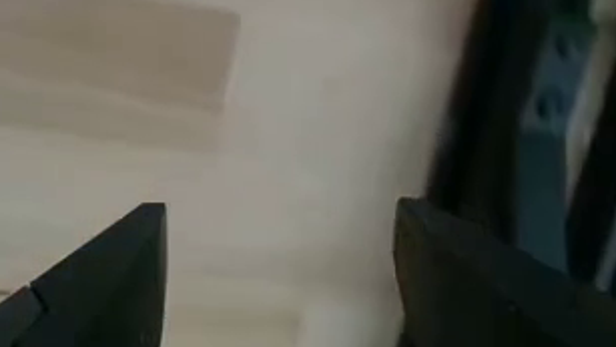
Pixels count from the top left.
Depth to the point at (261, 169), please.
0.217 m
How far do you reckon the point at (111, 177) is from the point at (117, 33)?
0.045 m
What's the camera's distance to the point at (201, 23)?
0.196 m
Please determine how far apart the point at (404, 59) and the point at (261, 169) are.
0.060 m
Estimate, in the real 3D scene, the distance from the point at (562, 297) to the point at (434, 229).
0.023 m
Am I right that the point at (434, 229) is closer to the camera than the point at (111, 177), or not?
Yes
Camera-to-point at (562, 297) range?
0.076 m
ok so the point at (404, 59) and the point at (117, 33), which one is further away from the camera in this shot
The point at (404, 59)
